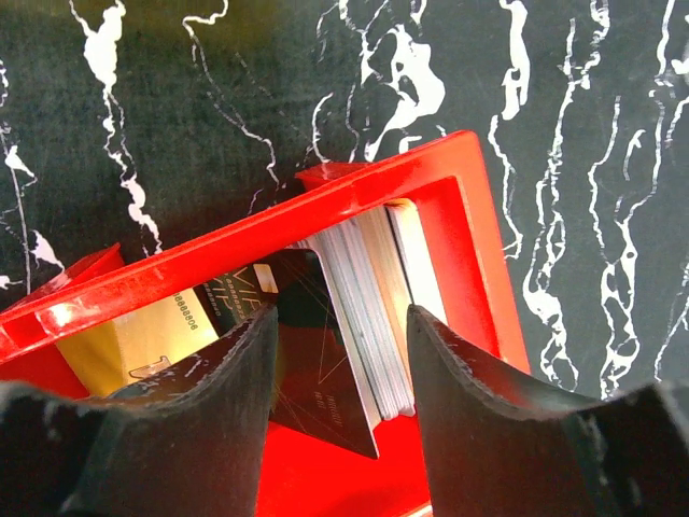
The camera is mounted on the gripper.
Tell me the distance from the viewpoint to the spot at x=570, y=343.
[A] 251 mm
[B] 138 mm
[A]
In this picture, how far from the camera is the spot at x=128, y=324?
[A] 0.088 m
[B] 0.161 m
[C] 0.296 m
[B]
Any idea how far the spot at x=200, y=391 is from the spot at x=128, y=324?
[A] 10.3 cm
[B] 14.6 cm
[A]
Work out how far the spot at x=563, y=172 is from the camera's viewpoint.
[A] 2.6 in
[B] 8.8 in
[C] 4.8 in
[B]
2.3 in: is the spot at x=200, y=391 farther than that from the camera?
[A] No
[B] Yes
[B]
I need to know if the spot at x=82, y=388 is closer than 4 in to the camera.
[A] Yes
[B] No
[B]
